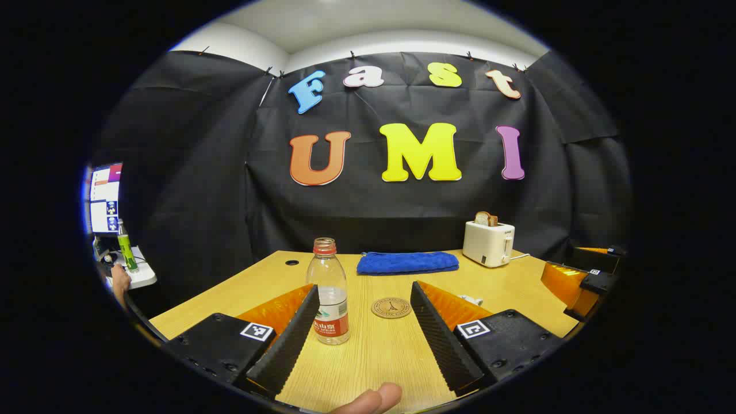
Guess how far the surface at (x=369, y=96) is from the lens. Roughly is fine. approx. 0.72 m
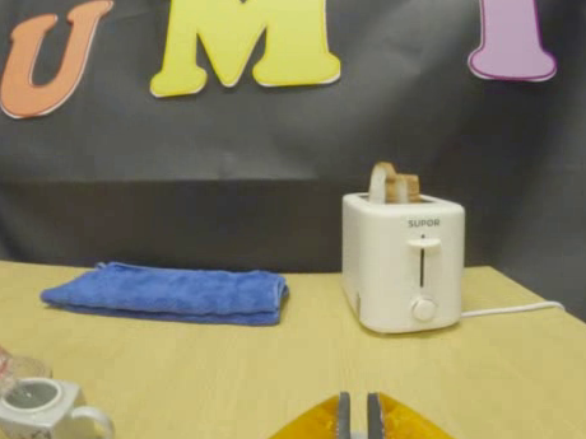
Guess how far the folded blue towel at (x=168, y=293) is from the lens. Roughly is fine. approx. 0.56 m
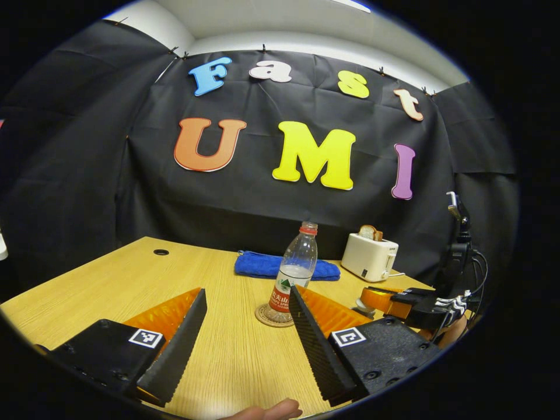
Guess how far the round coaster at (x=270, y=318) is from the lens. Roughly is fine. approx. 0.28 m
